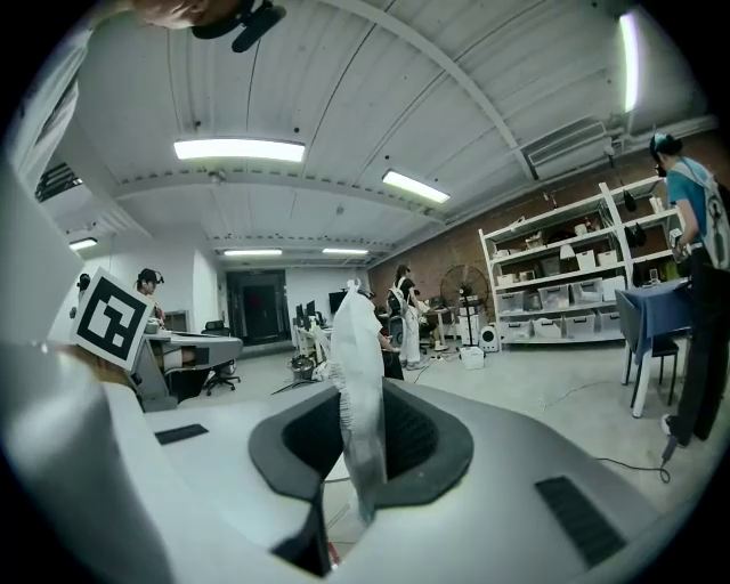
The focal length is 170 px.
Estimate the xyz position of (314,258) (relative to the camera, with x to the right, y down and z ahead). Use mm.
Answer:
(-1501, -972, 4826)

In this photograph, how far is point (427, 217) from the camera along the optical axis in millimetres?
3215

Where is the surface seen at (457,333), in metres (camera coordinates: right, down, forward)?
(2.019, 0.920, 3.463)

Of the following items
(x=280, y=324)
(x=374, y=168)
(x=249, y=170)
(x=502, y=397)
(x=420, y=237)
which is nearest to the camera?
(x=502, y=397)

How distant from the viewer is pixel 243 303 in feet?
14.76

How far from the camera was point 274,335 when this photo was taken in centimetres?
477.9

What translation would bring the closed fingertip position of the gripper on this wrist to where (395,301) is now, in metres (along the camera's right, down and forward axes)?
(0.426, 0.089, 2.330)

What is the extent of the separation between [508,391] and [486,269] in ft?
7.87

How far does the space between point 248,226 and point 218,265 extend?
1.94 metres

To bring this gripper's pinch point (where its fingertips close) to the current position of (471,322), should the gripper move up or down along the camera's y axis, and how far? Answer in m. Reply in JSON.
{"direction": "down", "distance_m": 0.465}

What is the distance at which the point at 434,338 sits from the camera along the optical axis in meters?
3.10

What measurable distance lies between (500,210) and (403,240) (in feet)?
8.57

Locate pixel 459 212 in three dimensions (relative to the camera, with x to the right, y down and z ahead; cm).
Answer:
(210.8, -179.4, 342.1)

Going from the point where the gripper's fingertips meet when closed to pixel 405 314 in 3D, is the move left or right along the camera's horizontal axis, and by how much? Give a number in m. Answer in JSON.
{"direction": "right", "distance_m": 0.564}

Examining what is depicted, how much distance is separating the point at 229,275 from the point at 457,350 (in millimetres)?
6153

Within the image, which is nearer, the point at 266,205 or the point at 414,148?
the point at 414,148

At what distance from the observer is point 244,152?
1.08 meters

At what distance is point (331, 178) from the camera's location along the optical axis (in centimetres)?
216.7

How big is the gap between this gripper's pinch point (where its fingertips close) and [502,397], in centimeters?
192.8

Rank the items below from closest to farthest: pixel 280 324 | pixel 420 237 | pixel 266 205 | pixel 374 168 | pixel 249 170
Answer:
pixel 249 170 → pixel 374 168 → pixel 266 205 → pixel 420 237 → pixel 280 324

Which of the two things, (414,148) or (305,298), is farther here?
(305,298)

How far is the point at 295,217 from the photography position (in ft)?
9.79

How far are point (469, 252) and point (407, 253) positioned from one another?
178.2cm

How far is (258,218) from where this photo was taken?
2.72 metres

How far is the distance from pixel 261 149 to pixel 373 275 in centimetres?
514.0

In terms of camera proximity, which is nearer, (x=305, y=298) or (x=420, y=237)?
(x=420, y=237)

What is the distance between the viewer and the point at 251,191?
2.03m
